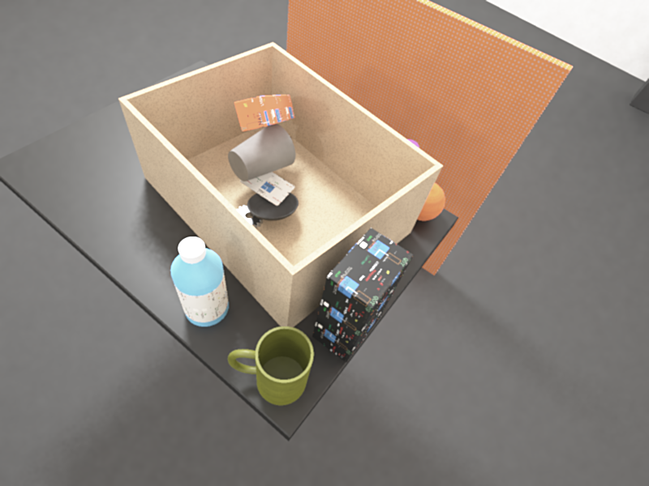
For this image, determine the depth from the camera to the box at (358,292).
about 18.2 inches
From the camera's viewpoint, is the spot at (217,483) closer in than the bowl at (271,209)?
no
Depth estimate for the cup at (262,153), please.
about 27.3 inches
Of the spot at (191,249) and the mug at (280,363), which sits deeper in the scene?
the mug at (280,363)
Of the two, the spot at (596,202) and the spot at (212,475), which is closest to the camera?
the spot at (212,475)
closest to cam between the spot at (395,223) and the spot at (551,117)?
the spot at (395,223)
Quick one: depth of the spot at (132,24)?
about 85.4 inches
